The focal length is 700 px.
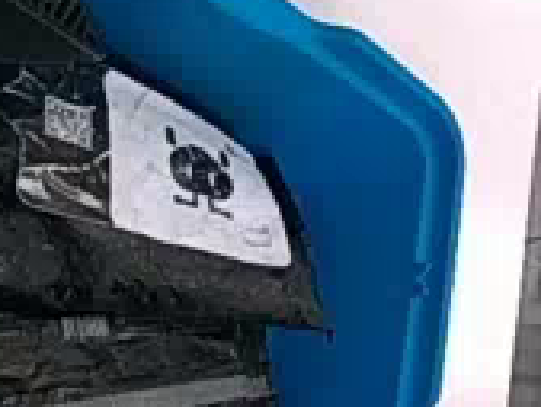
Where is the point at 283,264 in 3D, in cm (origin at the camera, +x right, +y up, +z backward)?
(0.5, -2.1, -23.8)

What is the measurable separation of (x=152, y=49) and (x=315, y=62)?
2.13 inches

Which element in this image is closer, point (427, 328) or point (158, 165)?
point (158, 165)

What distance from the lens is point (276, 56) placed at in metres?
0.24

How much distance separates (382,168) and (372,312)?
60mm

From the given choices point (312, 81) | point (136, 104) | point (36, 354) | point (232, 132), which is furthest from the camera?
point (232, 132)

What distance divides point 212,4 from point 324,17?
0.14 metres

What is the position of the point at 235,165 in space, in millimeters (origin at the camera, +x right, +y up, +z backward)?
(-11, 13, -247)

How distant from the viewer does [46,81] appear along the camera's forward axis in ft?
0.67

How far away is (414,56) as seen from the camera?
392 millimetres

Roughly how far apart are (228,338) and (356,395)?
0.06 meters

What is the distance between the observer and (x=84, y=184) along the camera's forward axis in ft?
0.65

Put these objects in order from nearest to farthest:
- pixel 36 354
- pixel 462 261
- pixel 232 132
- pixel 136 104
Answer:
pixel 36 354, pixel 136 104, pixel 232 132, pixel 462 261

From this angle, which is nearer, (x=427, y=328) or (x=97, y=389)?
(x=97, y=389)

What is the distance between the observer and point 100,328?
21.4cm

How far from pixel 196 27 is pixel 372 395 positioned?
0.14 meters

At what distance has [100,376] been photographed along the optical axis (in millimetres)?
206

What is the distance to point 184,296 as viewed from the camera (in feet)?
0.69

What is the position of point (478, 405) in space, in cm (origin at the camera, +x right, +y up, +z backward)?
(12.6, -12.2, -40.1)

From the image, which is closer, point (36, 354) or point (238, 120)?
point (36, 354)

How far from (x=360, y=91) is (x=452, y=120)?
0.04 meters

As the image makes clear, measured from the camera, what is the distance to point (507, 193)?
444 millimetres

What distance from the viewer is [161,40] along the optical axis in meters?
0.24
